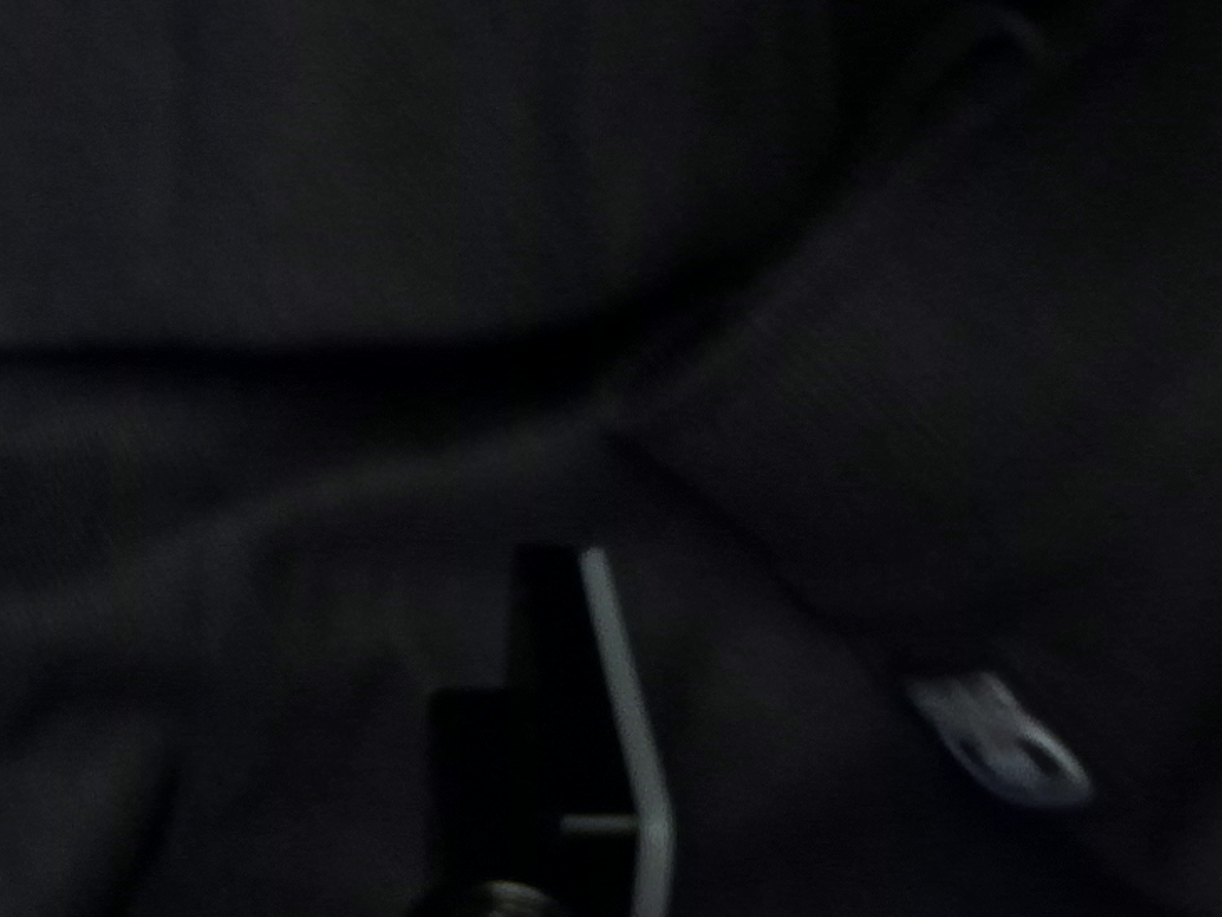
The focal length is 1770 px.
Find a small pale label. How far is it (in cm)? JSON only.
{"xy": [1006, 735], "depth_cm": 18.4}
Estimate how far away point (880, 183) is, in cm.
16.6
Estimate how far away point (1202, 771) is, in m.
0.189
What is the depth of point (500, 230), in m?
0.166
